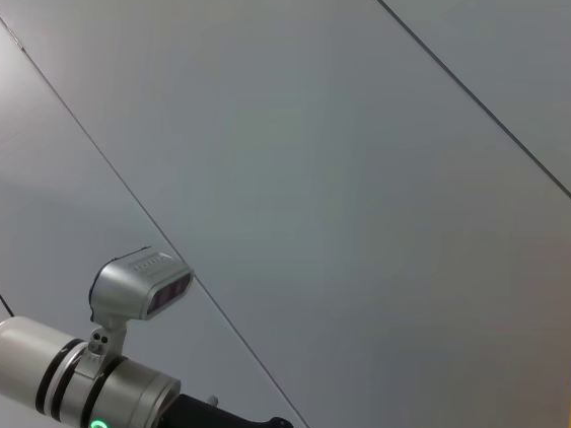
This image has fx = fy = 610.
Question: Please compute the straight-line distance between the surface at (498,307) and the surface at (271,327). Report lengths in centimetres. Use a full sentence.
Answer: Going straight from the surface at (498,307) to the surface at (271,327) covers 27.2cm.

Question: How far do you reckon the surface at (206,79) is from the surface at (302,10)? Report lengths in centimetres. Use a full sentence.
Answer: The surface at (206,79) and the surface at (302,10) sit about 14.8cm from each other.

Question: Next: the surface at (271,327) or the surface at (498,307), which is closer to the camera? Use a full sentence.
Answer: In the depth comparison of the surface at (271,327) and the surface at (498,307), the closer one is the surface at (498,307).

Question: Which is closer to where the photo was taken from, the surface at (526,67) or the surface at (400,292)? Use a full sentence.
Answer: Between the surface at (526,67) and the surface at (400,292), the one that comes first in depth is the surface at (526,67).

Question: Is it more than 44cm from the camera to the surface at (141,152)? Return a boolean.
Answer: True

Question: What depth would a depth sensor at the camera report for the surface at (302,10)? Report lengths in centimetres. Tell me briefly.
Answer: The surface at (302,10) is at a depth of 62.1cm.

